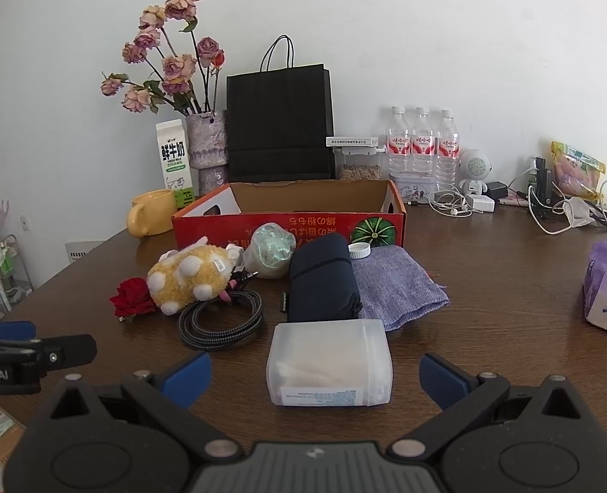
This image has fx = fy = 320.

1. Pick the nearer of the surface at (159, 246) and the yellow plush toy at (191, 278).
The yellow plush toy at (191, 278)
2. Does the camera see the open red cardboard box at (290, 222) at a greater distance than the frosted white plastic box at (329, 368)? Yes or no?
Yes
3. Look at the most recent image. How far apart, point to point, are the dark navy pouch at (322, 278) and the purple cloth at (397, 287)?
7.4 cm
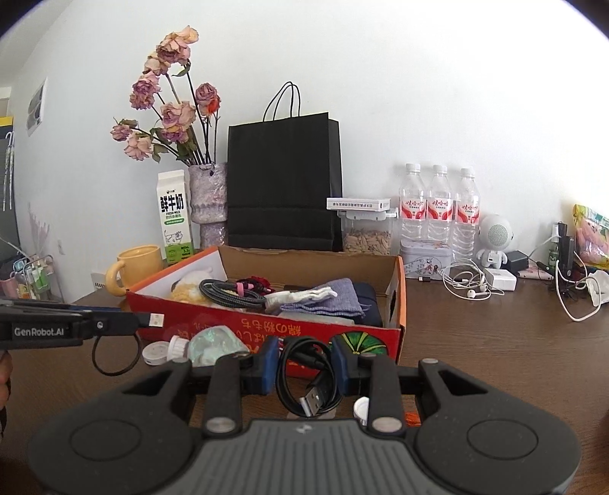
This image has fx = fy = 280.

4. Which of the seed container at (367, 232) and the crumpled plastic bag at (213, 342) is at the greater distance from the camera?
The seed container
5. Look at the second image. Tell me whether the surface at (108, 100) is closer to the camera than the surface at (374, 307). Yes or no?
No
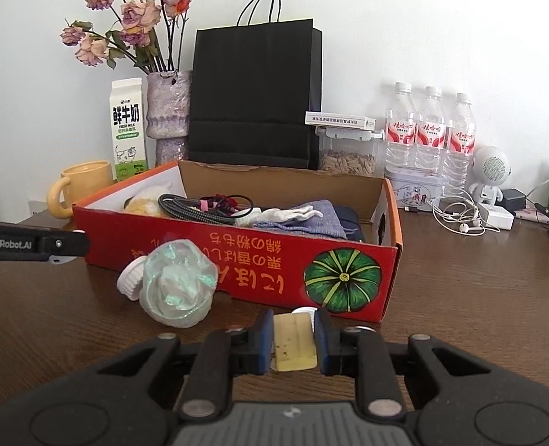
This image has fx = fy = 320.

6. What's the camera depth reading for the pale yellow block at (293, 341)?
11.7 cm
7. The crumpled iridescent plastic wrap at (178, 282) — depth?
21.3 cm
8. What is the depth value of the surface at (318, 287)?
24.4 cm
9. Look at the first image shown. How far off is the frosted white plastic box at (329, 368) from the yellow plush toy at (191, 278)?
17.1 cm
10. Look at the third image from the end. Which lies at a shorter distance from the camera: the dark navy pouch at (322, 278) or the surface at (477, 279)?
The dark navy pouch at (322, 278)
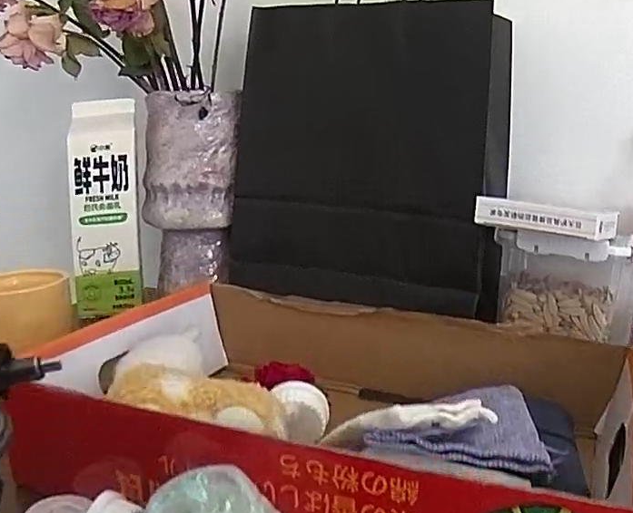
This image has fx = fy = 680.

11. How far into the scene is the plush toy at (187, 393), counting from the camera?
35.7 cm
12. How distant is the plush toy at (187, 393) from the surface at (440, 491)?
16.7 cm
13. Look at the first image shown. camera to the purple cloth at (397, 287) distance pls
29.9 cm
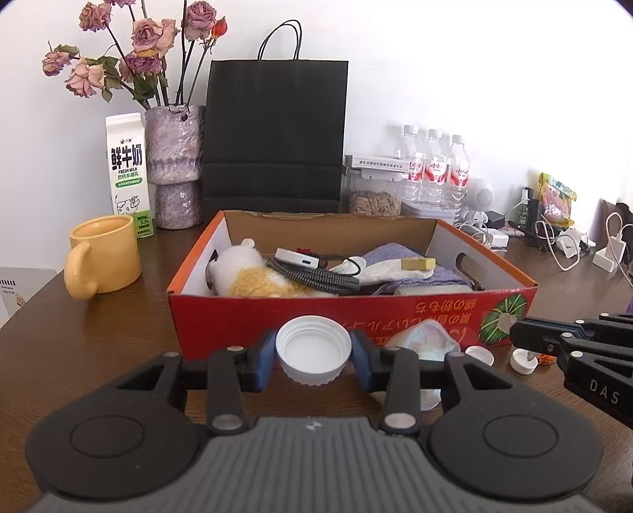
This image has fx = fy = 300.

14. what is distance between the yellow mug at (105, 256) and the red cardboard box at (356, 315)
29.4 cm
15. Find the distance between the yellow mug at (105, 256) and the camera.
28.9 cm
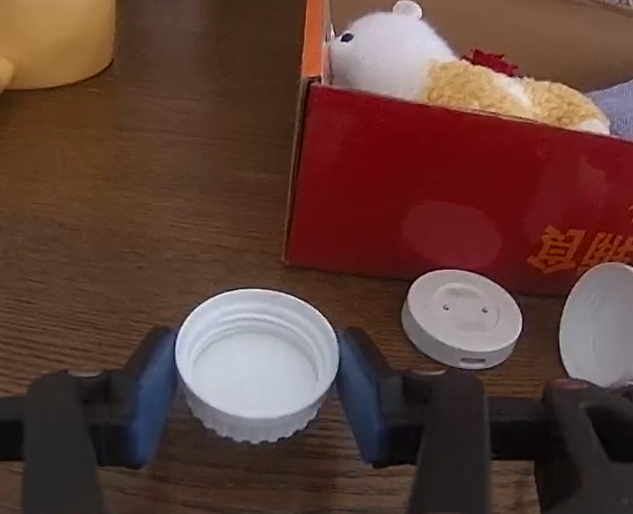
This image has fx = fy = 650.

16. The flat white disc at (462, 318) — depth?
20.8 cm
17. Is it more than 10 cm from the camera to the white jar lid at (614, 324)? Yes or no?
Yes
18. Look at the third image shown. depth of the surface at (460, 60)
51.0 cm
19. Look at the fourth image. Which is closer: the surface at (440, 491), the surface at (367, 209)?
The surface at (440, 491)
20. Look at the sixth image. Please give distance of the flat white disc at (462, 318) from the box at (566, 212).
5.1 cm
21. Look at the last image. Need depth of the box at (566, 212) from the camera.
21.0 cm
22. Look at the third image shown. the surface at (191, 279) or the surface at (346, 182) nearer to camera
The surface at (191, 279)
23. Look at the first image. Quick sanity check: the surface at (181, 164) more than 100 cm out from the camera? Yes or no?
No
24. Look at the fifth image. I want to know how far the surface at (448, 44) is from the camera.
51.3 cm
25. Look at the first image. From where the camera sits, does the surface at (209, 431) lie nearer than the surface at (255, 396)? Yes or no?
Yes
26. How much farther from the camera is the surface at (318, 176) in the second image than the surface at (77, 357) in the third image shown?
35.3 cm
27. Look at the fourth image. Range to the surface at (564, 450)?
35.0 cm
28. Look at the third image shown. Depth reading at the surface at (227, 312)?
25.8 cm
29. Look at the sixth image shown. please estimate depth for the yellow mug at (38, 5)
28.4 cm
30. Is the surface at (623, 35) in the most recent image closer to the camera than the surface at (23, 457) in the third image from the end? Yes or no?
No
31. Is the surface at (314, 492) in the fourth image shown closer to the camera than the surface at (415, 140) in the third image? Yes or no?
Yes
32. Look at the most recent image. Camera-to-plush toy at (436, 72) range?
24.5 cm
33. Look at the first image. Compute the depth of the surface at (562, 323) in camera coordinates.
26.0 cm
